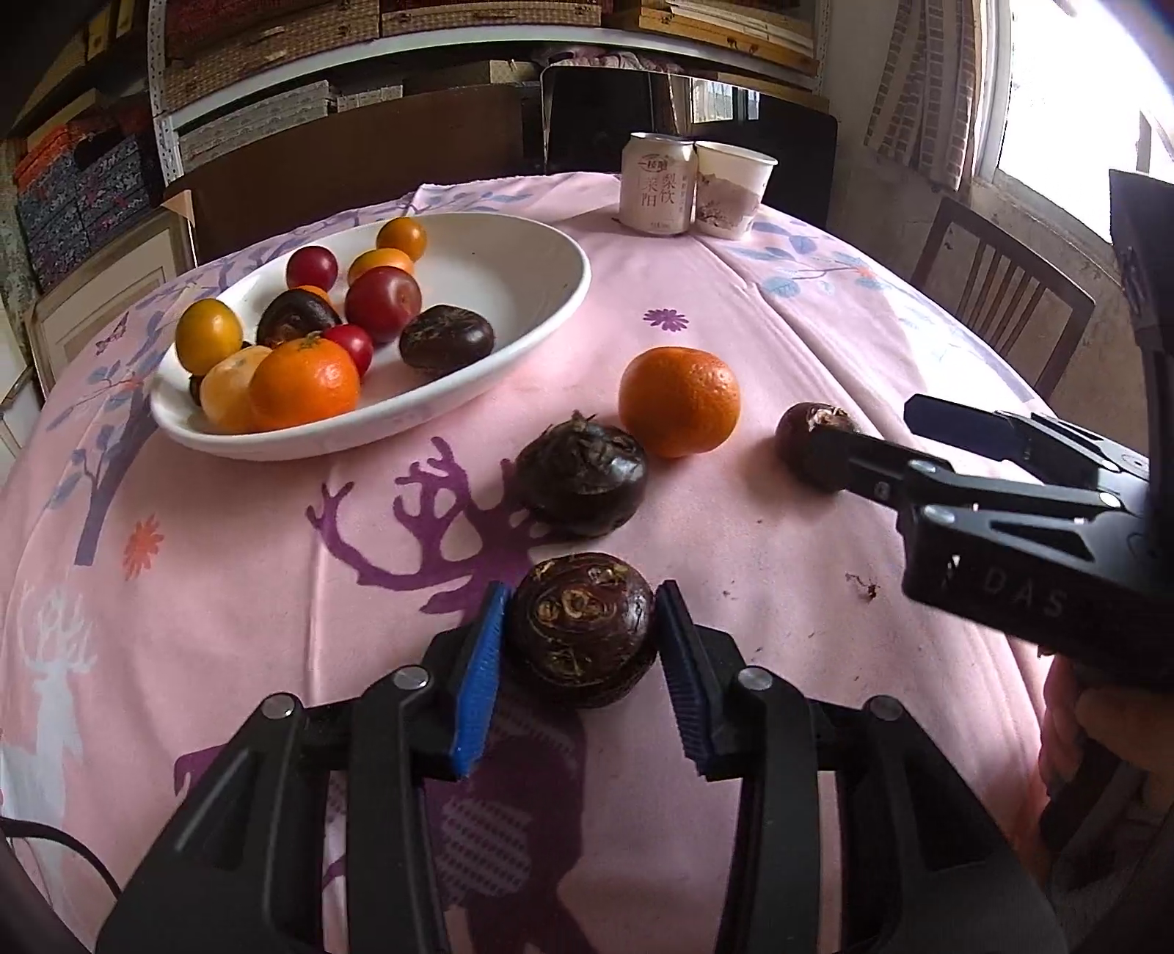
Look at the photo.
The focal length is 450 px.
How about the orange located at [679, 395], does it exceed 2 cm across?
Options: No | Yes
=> Yes
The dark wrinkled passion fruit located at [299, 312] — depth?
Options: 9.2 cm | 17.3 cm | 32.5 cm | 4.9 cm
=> 17.3 cm
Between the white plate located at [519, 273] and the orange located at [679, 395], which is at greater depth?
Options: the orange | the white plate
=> the white plate
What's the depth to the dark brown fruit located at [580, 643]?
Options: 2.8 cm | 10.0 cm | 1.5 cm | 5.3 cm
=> 10.0 cm
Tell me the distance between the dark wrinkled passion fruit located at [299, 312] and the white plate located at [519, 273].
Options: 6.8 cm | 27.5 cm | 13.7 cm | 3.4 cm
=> 13.7 cm
